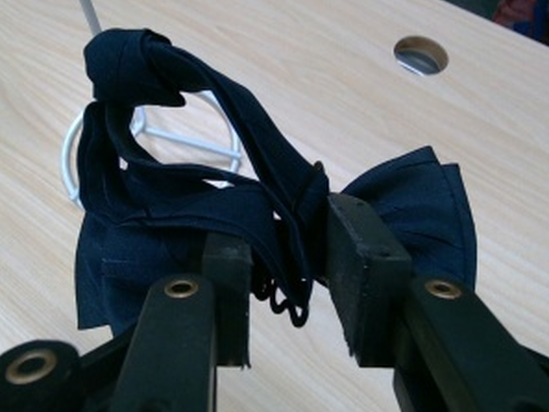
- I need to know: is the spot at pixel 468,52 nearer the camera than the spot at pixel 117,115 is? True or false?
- false
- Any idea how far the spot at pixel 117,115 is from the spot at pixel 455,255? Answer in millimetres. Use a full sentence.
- Measured in 3D, the distance from the spot at pixel 117,115 to the spot at pixel 455,255 is 94 mm.
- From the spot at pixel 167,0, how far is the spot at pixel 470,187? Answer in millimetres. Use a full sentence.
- Measured point to point, the spot at pixel 167,0 and the spot at pixel 470,187 are 320 mm apart.
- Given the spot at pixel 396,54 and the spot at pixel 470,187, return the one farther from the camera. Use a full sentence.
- Between the spot at pixel 470,187 and the spot at pixel 396,54, the one that lies farther from the camera is the spot at pixel 396,54.
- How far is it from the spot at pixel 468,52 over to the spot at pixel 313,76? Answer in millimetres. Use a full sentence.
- The real-world distance between the spot at pixel 468,52 and the spot at pixel 313,76 is approximately 148 mm.
